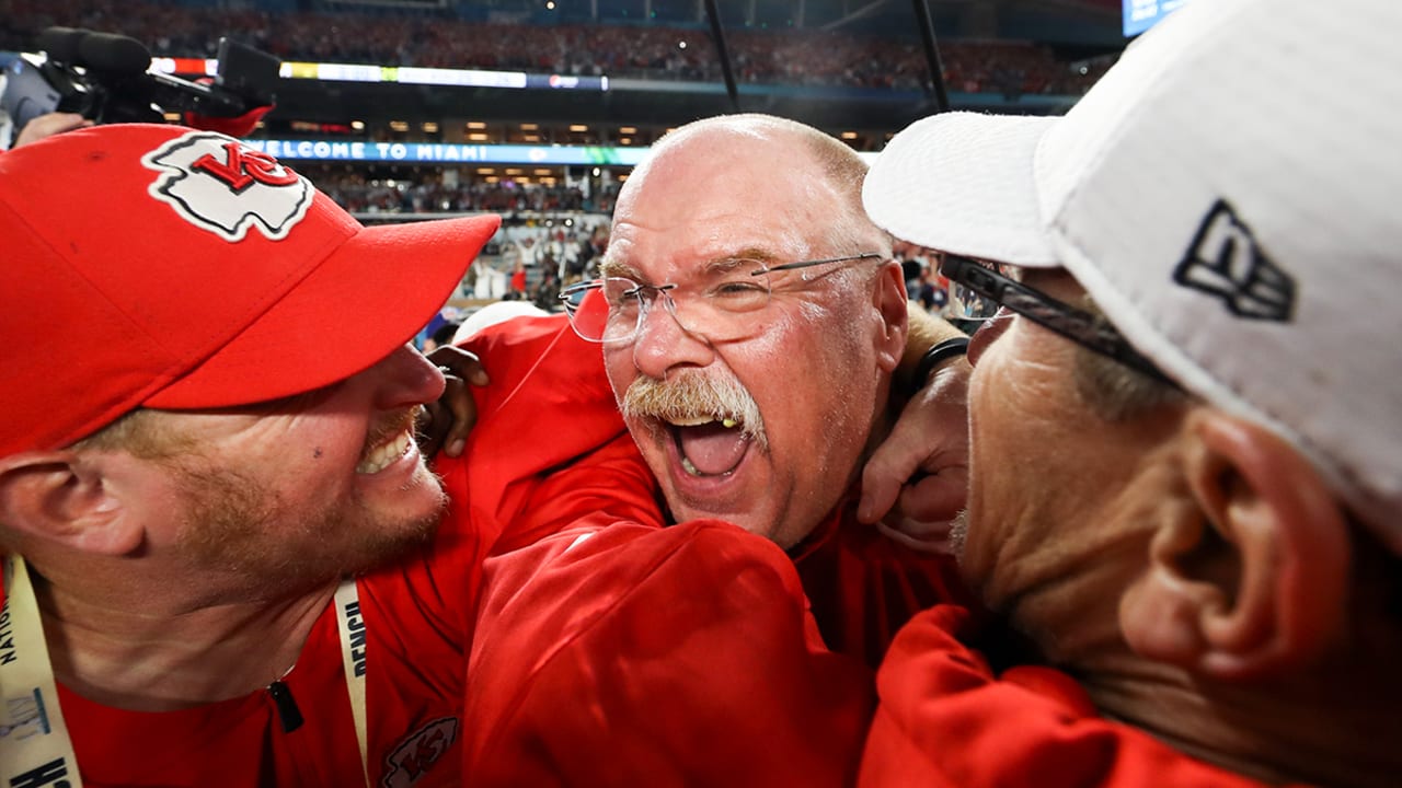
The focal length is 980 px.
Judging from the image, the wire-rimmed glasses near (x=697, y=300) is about 6 inches long.
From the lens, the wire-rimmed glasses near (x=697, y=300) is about 19 inches away.
